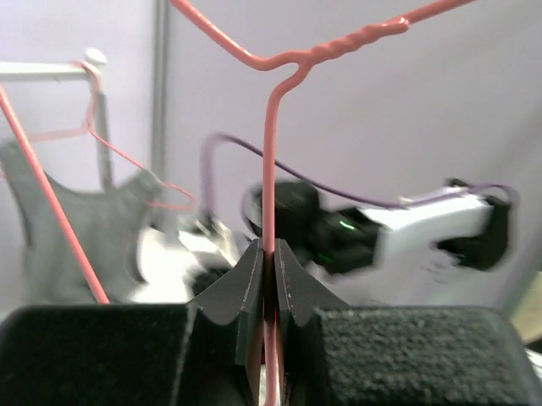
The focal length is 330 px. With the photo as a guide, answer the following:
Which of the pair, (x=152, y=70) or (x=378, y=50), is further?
(x=152, y=70)

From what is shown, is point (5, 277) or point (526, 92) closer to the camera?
point (526, 92)

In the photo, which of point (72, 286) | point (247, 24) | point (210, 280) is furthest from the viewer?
point (247, 24)

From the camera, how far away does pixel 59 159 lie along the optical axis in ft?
2.423

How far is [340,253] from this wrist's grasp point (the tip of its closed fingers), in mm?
238

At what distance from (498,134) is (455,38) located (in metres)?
0.214

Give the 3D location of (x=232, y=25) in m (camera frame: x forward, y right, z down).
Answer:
(0.811, -0.099, -0.449)

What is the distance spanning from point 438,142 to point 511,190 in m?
0.183

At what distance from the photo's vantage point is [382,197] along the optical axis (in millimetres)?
816

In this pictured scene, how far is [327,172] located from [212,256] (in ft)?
1.930

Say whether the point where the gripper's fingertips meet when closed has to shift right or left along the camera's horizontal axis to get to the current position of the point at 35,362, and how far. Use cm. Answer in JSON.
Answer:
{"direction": "left", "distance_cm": 2.1}

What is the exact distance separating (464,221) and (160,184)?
503 mm

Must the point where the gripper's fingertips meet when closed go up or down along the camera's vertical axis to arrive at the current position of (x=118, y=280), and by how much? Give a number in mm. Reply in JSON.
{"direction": "down", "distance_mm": 137}

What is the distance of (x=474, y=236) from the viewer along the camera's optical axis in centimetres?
47.5

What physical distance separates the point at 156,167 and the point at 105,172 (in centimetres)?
42.5

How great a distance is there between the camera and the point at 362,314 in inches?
1.32

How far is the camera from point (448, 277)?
51.6 cm

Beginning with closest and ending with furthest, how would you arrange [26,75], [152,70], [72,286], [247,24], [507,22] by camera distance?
[26,75], [507,22], [72,286], [247,24], [152,70]

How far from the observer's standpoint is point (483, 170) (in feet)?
2.332

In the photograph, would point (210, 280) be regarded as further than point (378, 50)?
No

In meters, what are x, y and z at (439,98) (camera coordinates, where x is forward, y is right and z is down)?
(0.694, 0.352, -0.231)

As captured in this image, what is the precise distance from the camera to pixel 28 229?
61.9 cm

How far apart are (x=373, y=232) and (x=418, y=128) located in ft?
1.477

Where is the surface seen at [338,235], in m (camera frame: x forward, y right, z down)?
(0.379, 0.074, 0.031)

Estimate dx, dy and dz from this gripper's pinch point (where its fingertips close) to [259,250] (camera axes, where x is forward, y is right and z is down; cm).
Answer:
(-2.3, -0.3, -0.1)

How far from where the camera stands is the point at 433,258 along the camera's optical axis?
541 mm

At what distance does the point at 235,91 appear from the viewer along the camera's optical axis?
0.869m
